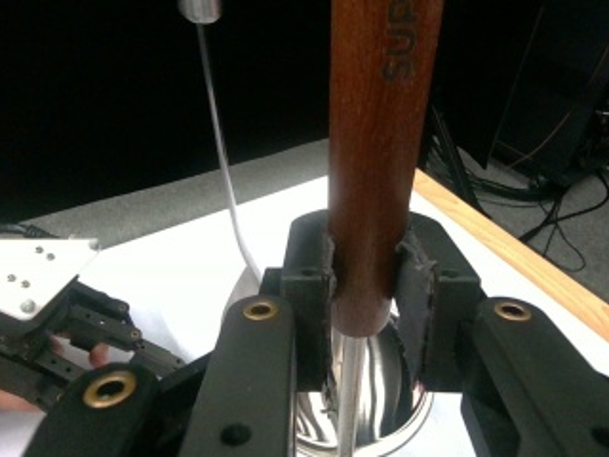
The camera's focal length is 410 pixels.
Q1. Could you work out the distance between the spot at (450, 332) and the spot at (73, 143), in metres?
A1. roughly 1.291 metres

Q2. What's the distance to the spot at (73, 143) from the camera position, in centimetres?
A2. It's about 115.5 centimetres away.

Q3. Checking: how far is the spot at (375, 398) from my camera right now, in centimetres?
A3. I'd say 30.7 centimetres.

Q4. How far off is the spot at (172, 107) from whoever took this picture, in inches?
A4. Depth: 48.5 inches.

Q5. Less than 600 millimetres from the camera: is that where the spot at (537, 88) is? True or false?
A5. False

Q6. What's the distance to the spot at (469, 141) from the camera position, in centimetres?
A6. It's 149.1 centimetres away.

